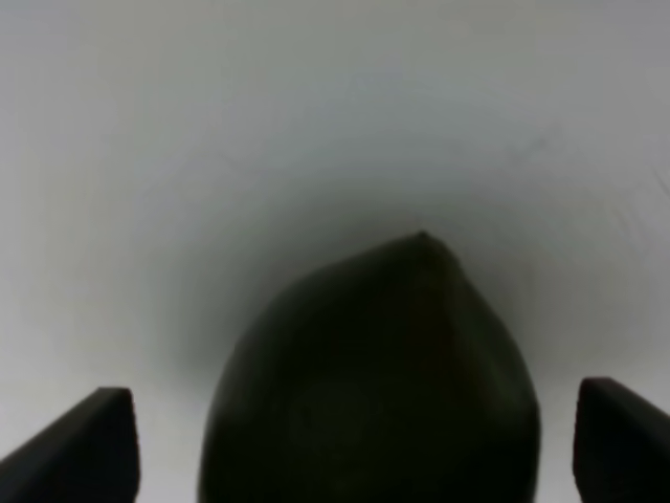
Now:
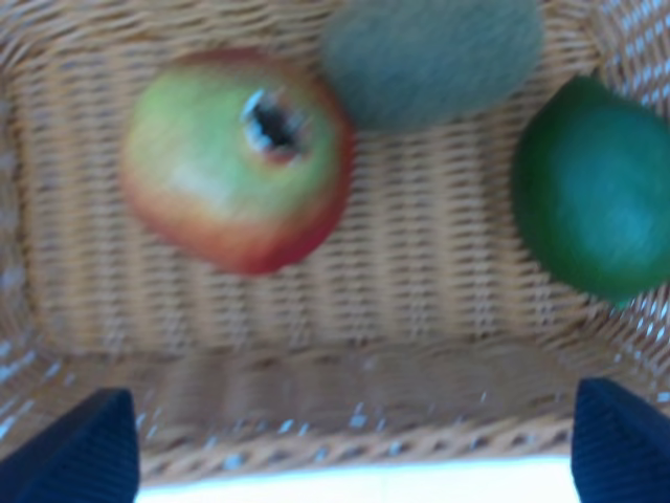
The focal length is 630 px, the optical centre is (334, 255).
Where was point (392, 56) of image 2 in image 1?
out of view
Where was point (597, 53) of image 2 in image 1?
out of view
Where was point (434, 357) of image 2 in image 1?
out of view
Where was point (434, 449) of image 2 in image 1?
out of view
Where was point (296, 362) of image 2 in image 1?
out of view
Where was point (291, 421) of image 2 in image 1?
out of view
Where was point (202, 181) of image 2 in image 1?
out of view
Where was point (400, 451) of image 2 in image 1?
out of view
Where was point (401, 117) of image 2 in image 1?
out of view
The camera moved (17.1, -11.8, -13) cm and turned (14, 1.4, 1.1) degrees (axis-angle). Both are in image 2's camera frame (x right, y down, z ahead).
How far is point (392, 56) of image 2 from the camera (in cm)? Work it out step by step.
In image 1: out of view, so can't triangulate
Estimated depth ~ 21.6 cm
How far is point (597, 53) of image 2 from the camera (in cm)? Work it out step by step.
In image 1: out of view, so can't triangulate
Estimated depth ~ 25.5 cm
